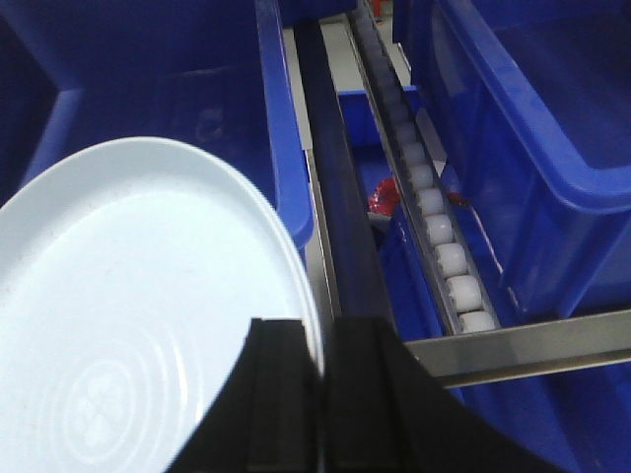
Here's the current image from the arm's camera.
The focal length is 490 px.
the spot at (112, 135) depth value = 23.4 inches
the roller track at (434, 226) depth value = 18.2 inches
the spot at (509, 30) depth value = 26.0 inches
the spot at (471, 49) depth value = 13.8 inches
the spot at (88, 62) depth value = 25.3 inches
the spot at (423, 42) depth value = 21.3 inches
